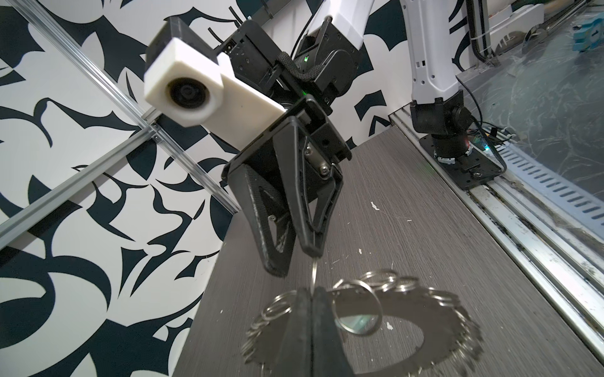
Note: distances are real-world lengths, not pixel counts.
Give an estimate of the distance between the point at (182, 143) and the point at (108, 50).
310 mm.
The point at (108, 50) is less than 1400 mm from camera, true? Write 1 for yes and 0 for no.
1
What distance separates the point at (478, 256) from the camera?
319 mm.
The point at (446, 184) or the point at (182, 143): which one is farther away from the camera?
The point at (182, 143).
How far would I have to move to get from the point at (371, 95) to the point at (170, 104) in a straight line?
697 mm.
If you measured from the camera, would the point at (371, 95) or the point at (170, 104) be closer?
The point at (170, 104).
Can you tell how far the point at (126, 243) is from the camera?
555 mm.
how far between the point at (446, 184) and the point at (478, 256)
155 mm.
